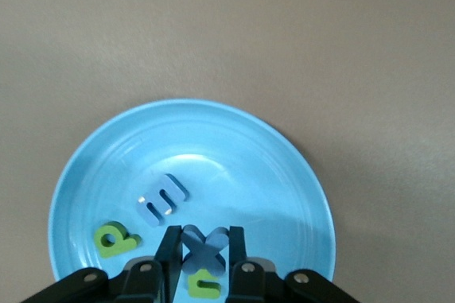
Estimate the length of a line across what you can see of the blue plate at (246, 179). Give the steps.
Actual span ≈ 18.1 cm
Edge pixels: (56, 189), (321, 189)
Span in pixels = 321 - 56 = 265 px
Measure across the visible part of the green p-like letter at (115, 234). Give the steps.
Actual span ≈ 2.4 cm
Edge pixels: (111, 221), (122, 252)
Span in pixels = √((122 - 111)² + (252 - 221)²) = 33 px
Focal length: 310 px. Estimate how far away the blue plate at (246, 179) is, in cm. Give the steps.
Distance from the camera = focal length × actual span / span in pixels = 310 × 18.1 / 265 = 21.2 cm
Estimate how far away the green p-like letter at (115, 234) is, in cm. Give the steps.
Distance from the camera = focal length × actual span / span in pixels = 310 × 2.4 / 33 = 22.5 cm
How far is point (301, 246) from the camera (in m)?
0.218
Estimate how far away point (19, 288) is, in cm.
25.3
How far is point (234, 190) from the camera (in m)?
0.227
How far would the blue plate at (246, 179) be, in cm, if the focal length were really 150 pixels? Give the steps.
Distance from the camera = focal length × actual span / span in pixels = 150 × 18.1 / 265 = 10.2 cm
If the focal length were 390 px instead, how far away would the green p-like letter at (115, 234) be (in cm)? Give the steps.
Distance from the camera = focal length × actual span / span in pixels = 390 × 2.4 / 33 = 28.4 cm
